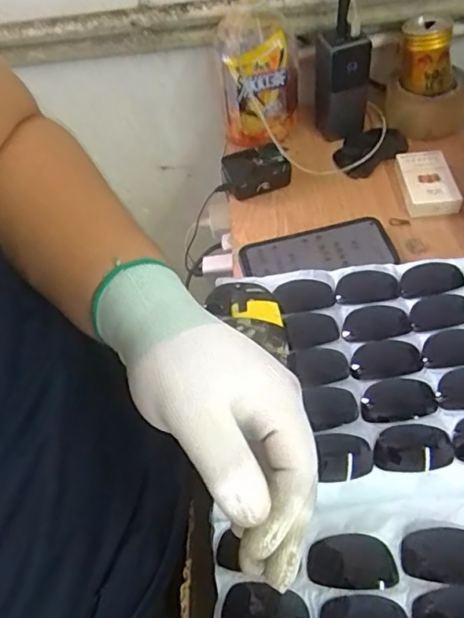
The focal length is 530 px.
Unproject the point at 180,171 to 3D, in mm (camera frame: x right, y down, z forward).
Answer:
(-82, -222, 853)

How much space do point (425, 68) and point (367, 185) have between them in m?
0.153

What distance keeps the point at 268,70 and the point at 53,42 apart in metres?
0.269

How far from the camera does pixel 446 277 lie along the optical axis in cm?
46.1

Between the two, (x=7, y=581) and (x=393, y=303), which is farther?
(x=393, y=303)

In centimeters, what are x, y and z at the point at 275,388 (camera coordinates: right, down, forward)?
(2.1, 3.8, 25.3)

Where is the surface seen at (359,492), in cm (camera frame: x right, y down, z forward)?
(9.1, 13.0, 37.3)

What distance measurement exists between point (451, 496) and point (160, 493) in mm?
203

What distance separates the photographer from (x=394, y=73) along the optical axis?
0.654 metres

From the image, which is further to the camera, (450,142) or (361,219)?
(450,142)

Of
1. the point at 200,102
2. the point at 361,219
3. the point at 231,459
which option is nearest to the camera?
the point at 231,459

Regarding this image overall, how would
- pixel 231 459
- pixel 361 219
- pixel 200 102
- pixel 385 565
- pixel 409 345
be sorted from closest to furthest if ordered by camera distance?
pixel 231 459
pixel 385 565
pixel 409 345
pixel 361 219
pixel 200 102

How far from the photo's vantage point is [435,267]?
18.11 inches

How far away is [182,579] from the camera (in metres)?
0.374

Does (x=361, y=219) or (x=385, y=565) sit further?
(x=361, y=219)

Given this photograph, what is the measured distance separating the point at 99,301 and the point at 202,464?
4.62 inches

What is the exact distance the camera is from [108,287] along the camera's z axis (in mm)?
293

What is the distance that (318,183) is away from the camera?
63.9cm

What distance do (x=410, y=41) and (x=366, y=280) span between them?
346mm

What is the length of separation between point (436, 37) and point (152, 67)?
359 millimetres

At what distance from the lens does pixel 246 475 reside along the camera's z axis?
0.230 metres

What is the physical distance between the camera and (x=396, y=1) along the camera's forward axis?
2.044 ft

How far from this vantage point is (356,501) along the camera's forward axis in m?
0.374
